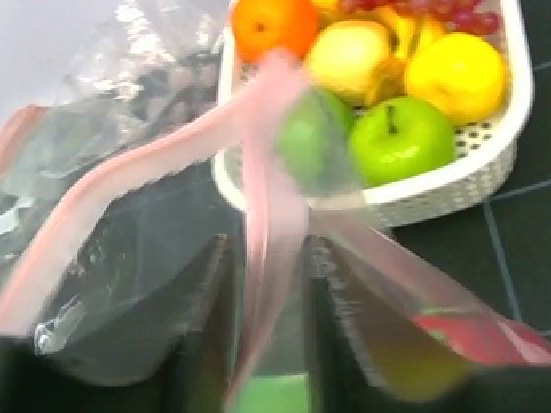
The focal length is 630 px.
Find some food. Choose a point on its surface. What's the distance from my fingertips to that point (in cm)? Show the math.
Where the fingertips would meet: at (266, 257), depth ≈ 14.9 cm
Food: at (273, 15), depth ≈ 51.4 cm
Forward = object depth - fingertip depth = 51.4 - 14.9 = 36.5 cm
Right of the fingertips ≈ -0.1 cm
Down from the fingertips ≈ -15.5 cm
Total distance = √(forward² + right² + down²) = √(36.5² + (-0.1)² + (-15.5)²) = 39.7 cm
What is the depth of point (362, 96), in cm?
51.6
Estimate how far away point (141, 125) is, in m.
0.560
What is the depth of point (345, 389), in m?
0.079
